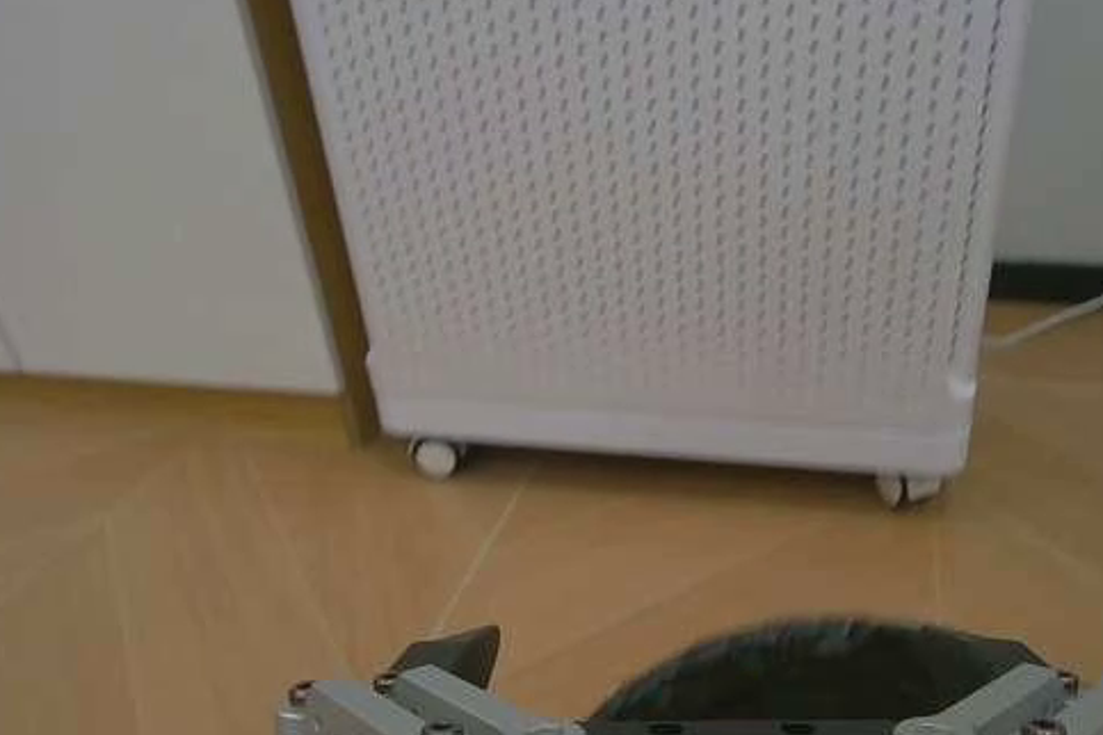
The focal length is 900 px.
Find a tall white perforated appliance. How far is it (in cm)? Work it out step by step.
Position in the image: (665, 133)
Opposite edges: (336, 186), (999, 186)
Apparent size = 999 − 336 = 663 px
True size ≈ 53.4 cm
Distance from the camera = focal length × true size ÷ apparent size = 900 × 53.4 ÷ 663 = 72.5 cm
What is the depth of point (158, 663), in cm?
70.8
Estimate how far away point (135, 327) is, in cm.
91.9
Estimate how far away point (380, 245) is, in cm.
78.1
